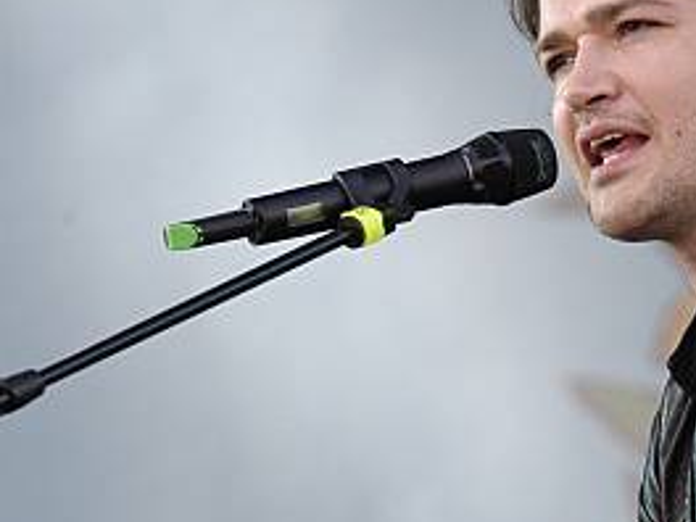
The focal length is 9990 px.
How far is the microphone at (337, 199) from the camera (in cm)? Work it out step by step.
Edges: (172, 251), (556, 151)
Actual size parallel to the image plane ≈ 26.2 cm
Size in pixels = √((556 - 172)² + (251 - 151)²) = 397 px
Distance = focal length · actual size / size in pixels = 9990 · 26.2 / 397 = 659.3 cm
